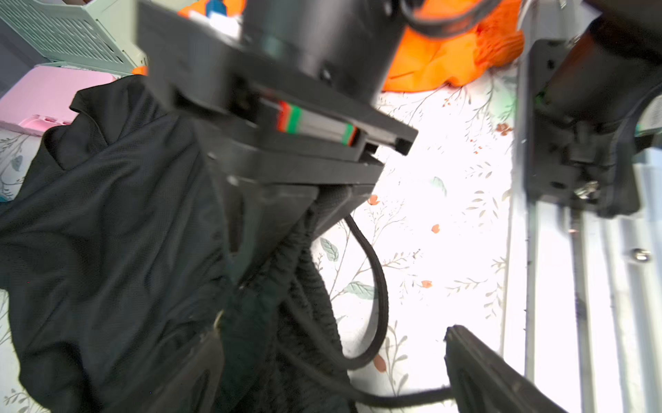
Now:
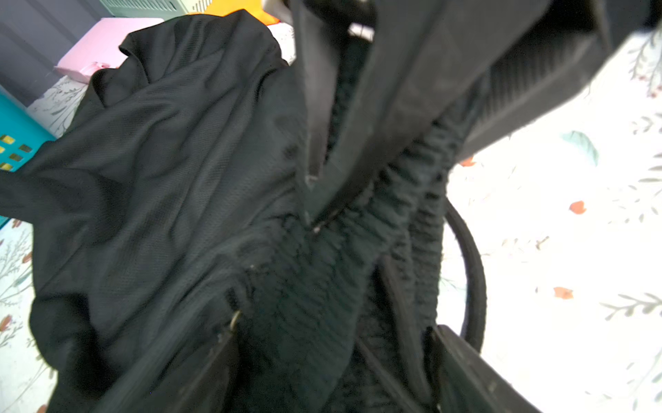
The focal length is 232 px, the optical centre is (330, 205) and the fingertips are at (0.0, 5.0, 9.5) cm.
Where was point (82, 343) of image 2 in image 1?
[79, 388]
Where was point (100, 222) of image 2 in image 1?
[77, 277]
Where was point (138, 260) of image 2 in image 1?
[120, 308]
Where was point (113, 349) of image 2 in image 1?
[106, 389]
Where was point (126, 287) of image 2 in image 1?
[112, 333]
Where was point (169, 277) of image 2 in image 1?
[149, 321]
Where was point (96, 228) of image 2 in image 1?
[75, 283]
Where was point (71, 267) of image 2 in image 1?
[54, 322]
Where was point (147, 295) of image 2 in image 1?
[132, 337]
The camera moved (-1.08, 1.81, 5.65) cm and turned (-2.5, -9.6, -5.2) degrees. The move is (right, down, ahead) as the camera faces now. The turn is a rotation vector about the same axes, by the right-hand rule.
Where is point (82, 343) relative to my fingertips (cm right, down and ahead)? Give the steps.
Match in image 1: (79, 388)
Lens distortion: small
Without the rotation = (79, 388) rotated by (2.5, 9.6, 5.2) degrees = (144, 330)
Parallax in x = 144 - 82 = 62 px
Pixels from centre = 144 - 330 = -186 px
Depth = (focal length · move right - pixels from centre · move ahead) / parallax = (232 · (-1.08) - (-186) · 5.65) / 62 = (-250.56 - (-1050.9)) / 62 = 800.34 / 62 = 12.9 cm
Right of the camera ≈ -13.9 cm
Down from the camera ≈ 7.3 cm
From the fingertips = (right, down, depth) - fingertips = (-13.9, 7.3, 12.9) - (0.0, 5.0, 9.5) = (-13.9, 2.3, 3.4) cm
Is that point where the fingertips would close? no
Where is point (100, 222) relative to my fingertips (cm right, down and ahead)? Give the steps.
Match in image 1: (77, 277)
Lens distortion: small
Without the rotation = (77, 277) rotated by (2.5, 9.6, 5.2) degrees = (147, 239)
Parallax in x = 147 - 100 = 47 px
Pixels from centre = 147 - 330 = -183 px
Depth = (focal length · move right - pixels from centre · move ahead) / parallax = (232 · (-1.08) - (-183) · 5.65) / 47 = (-250.56 - (-1033.95)) / 47 = 783.39 / 47 = 16.7 cm
Right of the camera = (x - centre x) · depth / focal length = (100 - 330) · 16.7 / 232 = -16.6 cm
Down from the camera = (y - centre y) · depth / focal length = (222 - 205) · 16.7 / 232 = 1.2 cm
From the fingertips = (right, down, depth) - fingertips = (-16.6, 1.2, 16.7) - (0.0, 5.0, 9.5) = (-16.6, -3.8, 7.2) cm
Is that point where the fingertips would close? no
